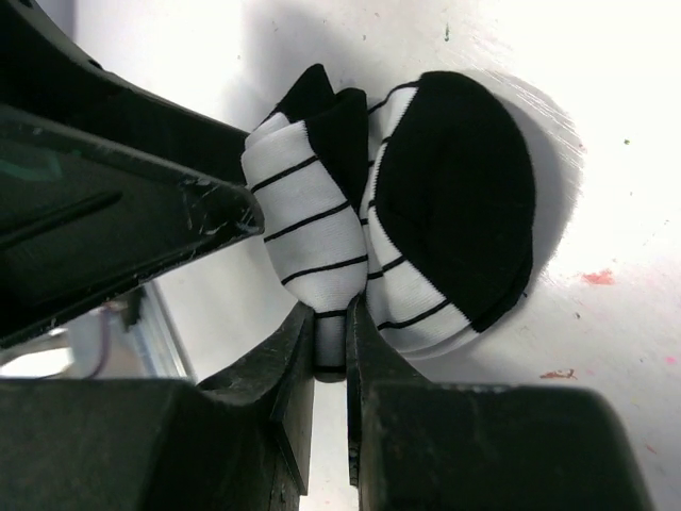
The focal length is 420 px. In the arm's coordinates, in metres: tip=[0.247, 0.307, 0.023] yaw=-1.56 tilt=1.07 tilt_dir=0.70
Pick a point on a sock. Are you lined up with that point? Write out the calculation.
Sock: pixel (313, 137)
Spot straight below the gripper: (363, 298)
Gap right in the image ≈ 0.007 m (measured parallel to the ground, though from here the point appears left of the landing spot)
Gap up in the image ≈ 0.056 m
Image right, in the arm's axes = (cos(yaw), sin(yaw)) = (cos(-1.56), sin(-1.56)) = (0.011, -1.000)
Image up, in the arm's axes = (-sin(yaw), cos(yaw)) = (1.000, 0.011)
Move = gap right × image right + gap up × image up = 0.007 × (0.011, -1.000) + 0.056 × (1.000, 0.011) = (0.056, -0.006) m
Target = tip + move = (0.247, 0.307) + (0.056, -0.006) = (0.303, 0.301) m
Length of the move = √(0.056² + (-0.006)²) = 0.056 m
Lined up (within 0.02 m)? 0.056 ≥ 0.02, so no
